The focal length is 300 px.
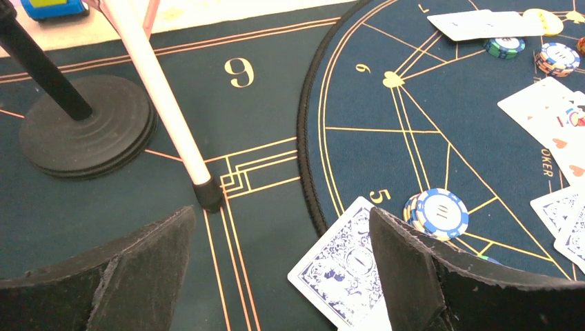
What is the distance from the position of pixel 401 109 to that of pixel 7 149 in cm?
35.9

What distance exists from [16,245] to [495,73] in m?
0.468

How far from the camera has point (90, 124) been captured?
251mm

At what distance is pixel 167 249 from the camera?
0.116m

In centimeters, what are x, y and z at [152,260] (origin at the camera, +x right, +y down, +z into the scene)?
(-5.1, 3.3, 10.5)

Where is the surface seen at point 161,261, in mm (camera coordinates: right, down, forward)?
(-52, 35, 111)

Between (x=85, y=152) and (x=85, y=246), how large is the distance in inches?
2.98

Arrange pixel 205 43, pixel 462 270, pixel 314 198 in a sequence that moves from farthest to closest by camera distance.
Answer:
pixel 205 43
pixel 314 198
pixel 462 270

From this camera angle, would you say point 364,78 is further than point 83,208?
Yes

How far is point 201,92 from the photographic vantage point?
0.296 meters

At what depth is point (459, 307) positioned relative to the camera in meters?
0.070

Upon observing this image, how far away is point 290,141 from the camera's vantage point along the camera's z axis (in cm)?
27.0

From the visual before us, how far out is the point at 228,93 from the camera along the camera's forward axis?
0.296 metres

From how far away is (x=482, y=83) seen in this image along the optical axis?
1.033ft

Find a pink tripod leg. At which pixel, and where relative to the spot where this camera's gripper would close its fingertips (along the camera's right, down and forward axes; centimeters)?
(159, 90), offset (-7.7, -7.2, 3.3)

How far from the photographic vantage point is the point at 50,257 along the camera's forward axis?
0.697 feet

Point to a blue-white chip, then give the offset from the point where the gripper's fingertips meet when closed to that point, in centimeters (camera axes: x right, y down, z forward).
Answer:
(441,213), offset (11.8, 1.0, 7.5)

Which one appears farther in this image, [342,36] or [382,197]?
[342,36]
